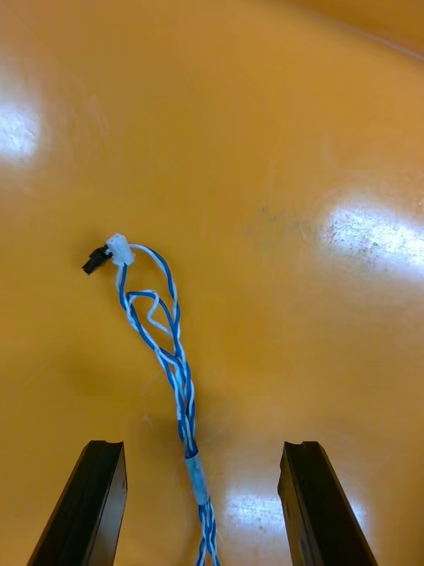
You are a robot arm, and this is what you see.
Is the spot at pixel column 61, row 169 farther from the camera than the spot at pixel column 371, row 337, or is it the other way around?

the spot at pixel column 371, row 337

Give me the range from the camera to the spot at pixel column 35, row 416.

approximately 11.8 centimetres

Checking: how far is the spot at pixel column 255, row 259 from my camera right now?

approximately 11.6 centimetres

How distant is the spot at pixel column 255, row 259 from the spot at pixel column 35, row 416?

approximately 9.2 centimetres

